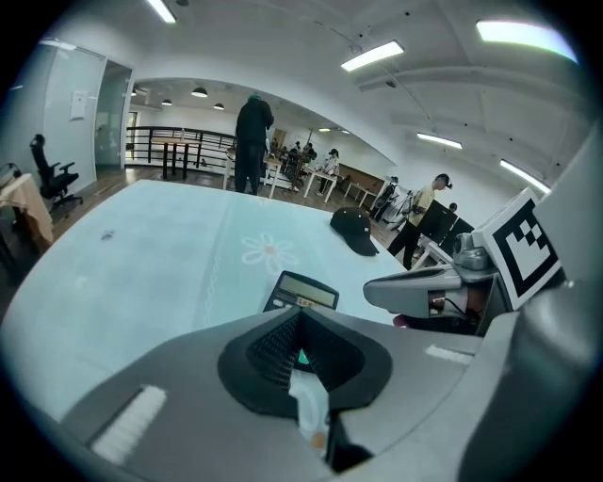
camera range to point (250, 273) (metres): 0.3
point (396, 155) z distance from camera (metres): 4.0
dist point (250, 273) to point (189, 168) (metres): 3.8
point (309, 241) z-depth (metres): 0.5
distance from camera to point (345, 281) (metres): 0.3
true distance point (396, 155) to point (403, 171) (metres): 0.6
